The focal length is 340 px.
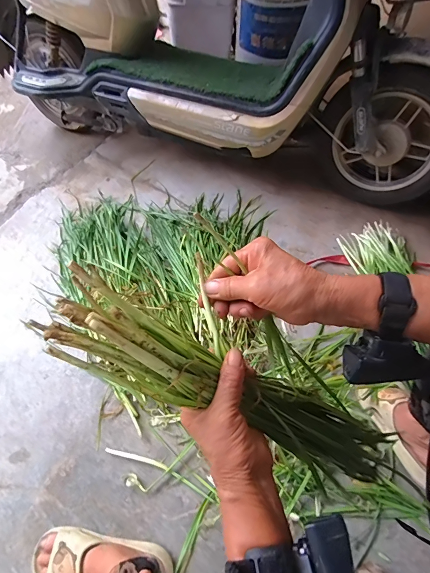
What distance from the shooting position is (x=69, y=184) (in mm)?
1142

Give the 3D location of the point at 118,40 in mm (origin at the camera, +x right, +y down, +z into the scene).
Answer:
(-265, -678, 932)

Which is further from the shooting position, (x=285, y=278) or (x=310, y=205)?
(x=310, y=205)

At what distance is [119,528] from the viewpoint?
0.651 metres

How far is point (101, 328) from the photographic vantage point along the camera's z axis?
250 millimetres

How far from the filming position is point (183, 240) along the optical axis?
976mm

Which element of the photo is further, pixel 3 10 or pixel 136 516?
pixel 3 10

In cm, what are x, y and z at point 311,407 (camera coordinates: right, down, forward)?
(11.1, 13.8, 38.9)

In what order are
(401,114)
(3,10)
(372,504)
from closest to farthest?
(372,504) → (401,114) → (3,10)

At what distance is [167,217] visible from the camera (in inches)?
40.40

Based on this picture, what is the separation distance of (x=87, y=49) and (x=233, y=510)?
1.183 m

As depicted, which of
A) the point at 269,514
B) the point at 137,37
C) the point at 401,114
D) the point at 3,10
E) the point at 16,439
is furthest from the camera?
the point at 3,10

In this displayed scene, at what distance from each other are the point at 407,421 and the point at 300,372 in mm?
219

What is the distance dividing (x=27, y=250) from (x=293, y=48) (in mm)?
918

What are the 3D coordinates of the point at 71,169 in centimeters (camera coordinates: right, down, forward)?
(-49.8, -40.8, 117.9)

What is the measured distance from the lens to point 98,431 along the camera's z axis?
2.443 feet

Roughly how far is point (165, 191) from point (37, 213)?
1.351 ft

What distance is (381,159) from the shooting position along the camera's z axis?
2.950 feet

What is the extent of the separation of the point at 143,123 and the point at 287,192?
0.493 meters

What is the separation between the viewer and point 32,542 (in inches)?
25.50

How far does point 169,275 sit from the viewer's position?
3.037 feet

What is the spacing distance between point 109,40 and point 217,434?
106.1 cm

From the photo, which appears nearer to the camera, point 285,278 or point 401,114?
point 285,278
